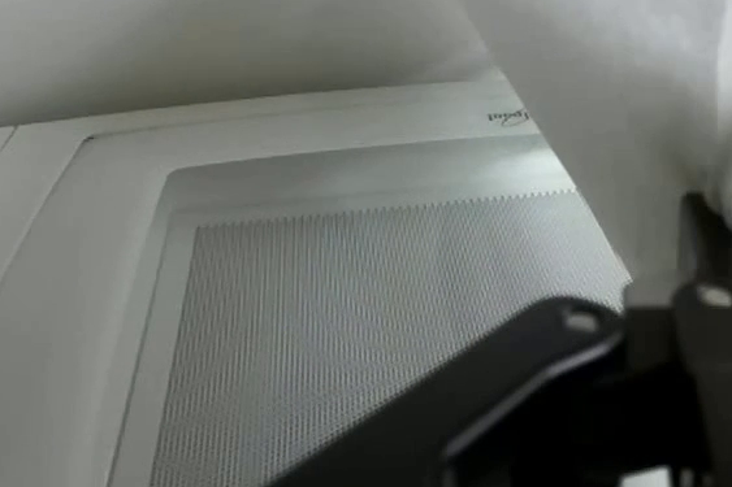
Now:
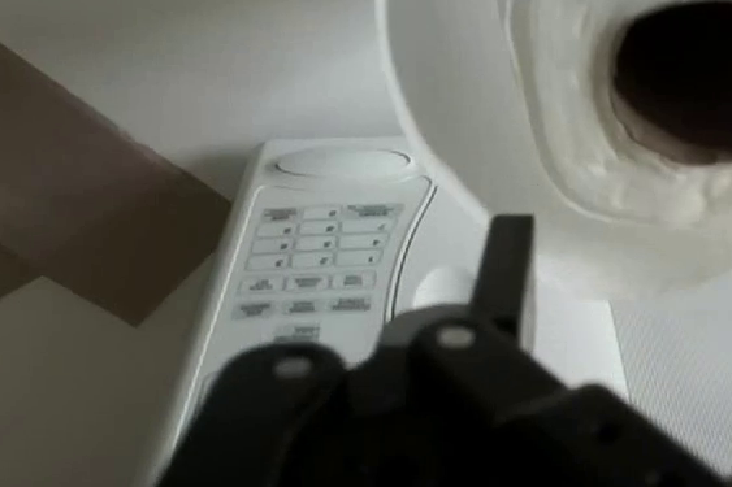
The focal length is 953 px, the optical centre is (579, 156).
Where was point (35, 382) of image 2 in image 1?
out of view
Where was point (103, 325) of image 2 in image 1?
out of view
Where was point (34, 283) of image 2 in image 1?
out of view
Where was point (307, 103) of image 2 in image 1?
out of view
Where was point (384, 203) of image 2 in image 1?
out of view
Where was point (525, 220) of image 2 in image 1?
on the gripper
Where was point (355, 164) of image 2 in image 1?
out of view
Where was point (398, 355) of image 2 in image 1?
on the gripper
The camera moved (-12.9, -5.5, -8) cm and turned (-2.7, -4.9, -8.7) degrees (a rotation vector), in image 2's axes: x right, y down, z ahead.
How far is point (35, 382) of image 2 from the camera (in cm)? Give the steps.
Match in image 1: out of view, so can't triangulate
Depth ≈ 57.5 cm
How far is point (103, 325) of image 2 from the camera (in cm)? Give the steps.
Match in image 1: out of view, so can't triangulate
Depth ≈ 55.6 cm
